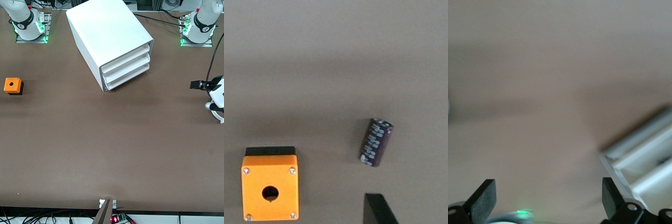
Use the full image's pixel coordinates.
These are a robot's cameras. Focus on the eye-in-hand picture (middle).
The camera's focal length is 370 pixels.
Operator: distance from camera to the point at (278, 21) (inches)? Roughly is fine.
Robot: 19 inches
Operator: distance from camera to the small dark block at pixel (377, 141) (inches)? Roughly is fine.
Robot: 21 inches
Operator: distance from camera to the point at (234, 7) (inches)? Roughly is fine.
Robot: 18 inches
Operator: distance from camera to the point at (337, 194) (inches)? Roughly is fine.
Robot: 22 inches
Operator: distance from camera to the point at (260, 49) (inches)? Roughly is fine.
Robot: 19 inches
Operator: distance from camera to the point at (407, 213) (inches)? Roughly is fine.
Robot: 23 inches
